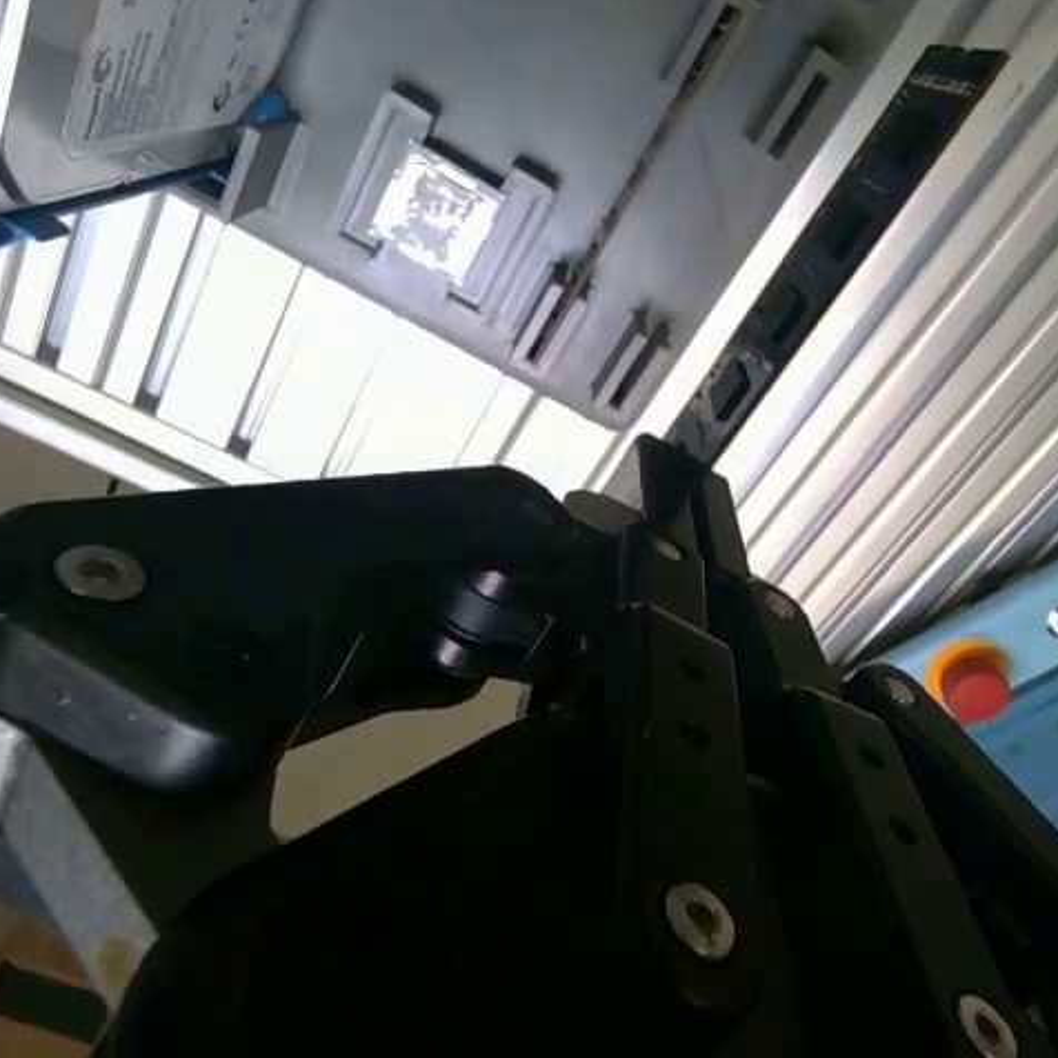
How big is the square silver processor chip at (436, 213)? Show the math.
Physical span ≈ 3.8 cm
Opposite edges: (386, 186), (486, 240)
Apparent span = √((486 - 386)² + (240 - 186)²) = 114 px
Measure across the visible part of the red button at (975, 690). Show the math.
Physical span ≈ 3.0 cm
Opposite edges: (953, 661), (995, 716)
Apparent span = √((995 - 953)² + (716 - 661)²) = 69 px
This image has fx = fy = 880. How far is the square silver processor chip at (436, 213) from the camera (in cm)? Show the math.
Depth = focal length × physical span / apparent span = 880 × 3.8 / 114 = 29.3 cm
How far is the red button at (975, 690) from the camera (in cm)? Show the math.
Depth = focal length × physical span / apparent span = 880 × 3.0 / 69 = 38.3 cm
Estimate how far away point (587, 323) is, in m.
0.341
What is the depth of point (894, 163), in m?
0.138
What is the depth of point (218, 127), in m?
0.270
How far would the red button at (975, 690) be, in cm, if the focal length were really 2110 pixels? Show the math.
Depth = focal length × physical span / apparent span = 2110 × 3.0 / 69 = 91.7 cm
